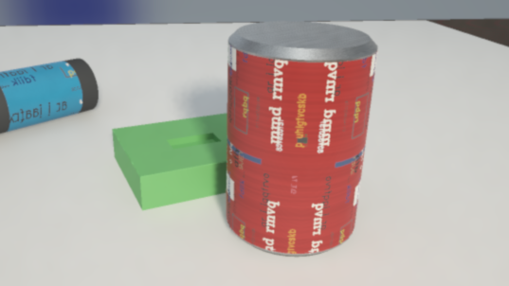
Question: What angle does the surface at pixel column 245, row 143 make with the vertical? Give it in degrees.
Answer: 0

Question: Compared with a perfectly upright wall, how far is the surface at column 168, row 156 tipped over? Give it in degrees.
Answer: 90

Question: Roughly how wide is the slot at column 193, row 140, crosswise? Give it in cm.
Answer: 1.6

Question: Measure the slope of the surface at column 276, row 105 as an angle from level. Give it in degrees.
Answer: 90

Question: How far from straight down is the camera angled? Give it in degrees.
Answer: 66

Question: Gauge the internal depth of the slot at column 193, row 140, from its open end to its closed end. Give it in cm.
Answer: 0.5

